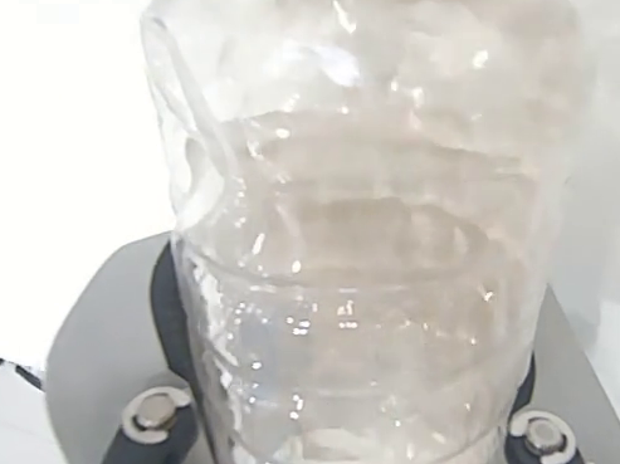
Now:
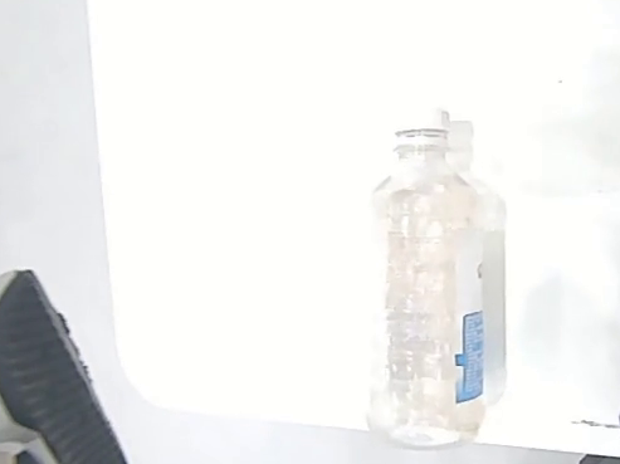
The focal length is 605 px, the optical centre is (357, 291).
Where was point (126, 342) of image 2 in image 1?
out of view
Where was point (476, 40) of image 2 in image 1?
out of view
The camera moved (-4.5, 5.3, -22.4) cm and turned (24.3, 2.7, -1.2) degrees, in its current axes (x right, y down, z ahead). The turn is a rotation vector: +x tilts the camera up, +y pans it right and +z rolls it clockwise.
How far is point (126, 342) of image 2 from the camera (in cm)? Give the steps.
Same point in image 1: out of view, so can't triangulate
Depth by eye ≈ 46.6 cm
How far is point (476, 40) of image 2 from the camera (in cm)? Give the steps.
Same point in image 1: out of view, so can't triangulate
Depth by eye ≈ 33.9 cm
